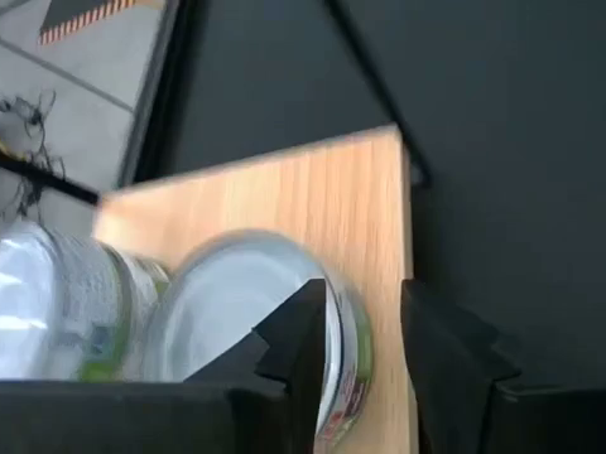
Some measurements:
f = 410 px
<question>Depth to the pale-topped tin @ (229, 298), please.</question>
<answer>around 15.4 centimetres</answer>
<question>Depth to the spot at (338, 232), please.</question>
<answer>around 17.0 centimetres</answer>
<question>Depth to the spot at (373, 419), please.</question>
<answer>around 13.9 centimetres</answer>
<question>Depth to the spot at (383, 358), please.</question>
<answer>around 14.4 centimetres</answer>
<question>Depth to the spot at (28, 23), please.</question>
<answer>around 299.1 centimetres</answer>
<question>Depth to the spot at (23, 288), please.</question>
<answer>around 16.3 centimetres</answer>
